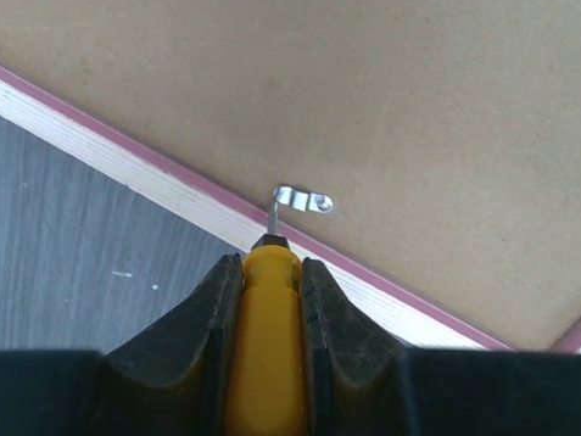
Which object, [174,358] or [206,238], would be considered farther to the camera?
[206,238]

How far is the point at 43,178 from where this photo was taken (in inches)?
9.73

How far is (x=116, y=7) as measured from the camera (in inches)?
7.79

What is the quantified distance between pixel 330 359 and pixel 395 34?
0.137 m

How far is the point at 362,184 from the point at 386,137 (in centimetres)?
2.1

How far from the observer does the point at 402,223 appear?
0.692 ft

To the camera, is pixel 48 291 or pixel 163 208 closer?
pixel 163 208

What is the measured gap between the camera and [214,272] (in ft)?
0.424

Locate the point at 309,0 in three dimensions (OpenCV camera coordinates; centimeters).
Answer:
(0.7, -7.6, 18.2)

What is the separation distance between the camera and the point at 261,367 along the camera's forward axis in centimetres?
9.7

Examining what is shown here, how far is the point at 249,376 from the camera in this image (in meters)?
0.095

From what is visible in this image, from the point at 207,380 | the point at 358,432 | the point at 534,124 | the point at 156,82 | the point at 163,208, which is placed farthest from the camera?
the point at 163,208

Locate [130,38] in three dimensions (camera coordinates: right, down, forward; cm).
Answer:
(-6.2, -7.0, 20.1)

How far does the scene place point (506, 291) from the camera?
21.5 cm

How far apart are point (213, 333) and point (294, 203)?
0.130 m

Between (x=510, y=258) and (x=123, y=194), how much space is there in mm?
169

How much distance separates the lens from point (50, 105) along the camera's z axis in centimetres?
21.6

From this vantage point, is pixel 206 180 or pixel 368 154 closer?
pixel 368 154

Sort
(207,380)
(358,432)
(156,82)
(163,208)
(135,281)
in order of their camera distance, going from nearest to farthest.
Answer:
(358,432)
(207,380)
(156,82)
(163,208)
(135,281)

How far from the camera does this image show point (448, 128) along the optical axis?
0.191 meters

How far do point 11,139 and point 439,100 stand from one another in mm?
192

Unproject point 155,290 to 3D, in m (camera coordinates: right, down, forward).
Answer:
(-0.067, 0.036, 0.260)

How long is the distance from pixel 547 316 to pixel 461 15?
12.4cm
